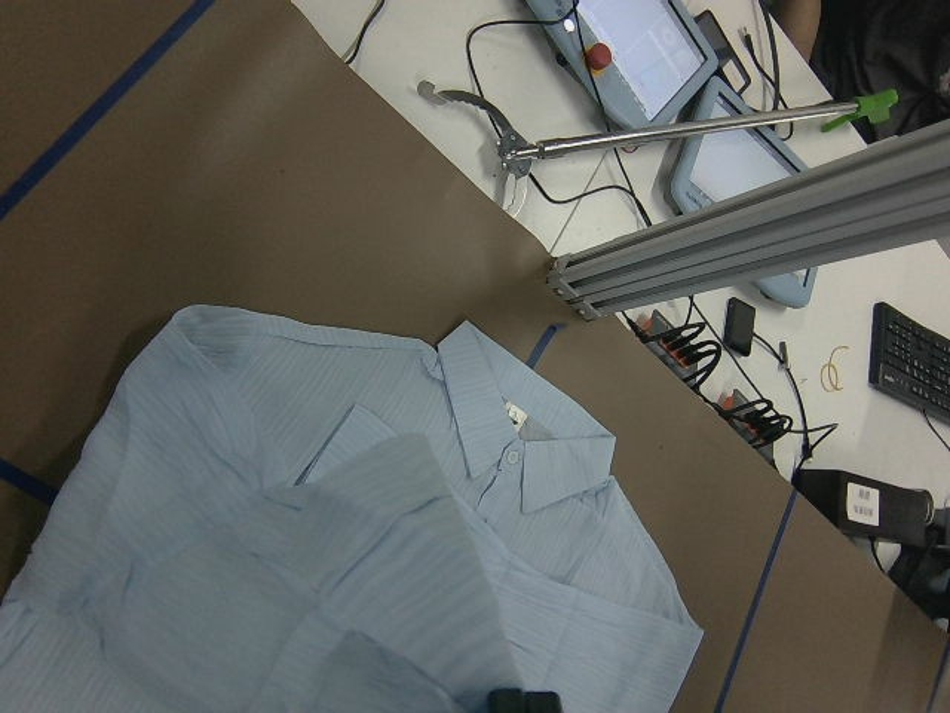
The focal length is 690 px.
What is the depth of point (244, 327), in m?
0.52
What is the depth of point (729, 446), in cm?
78.6
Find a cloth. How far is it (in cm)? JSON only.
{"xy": [440, 563], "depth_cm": 22.1}
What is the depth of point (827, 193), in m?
0.43
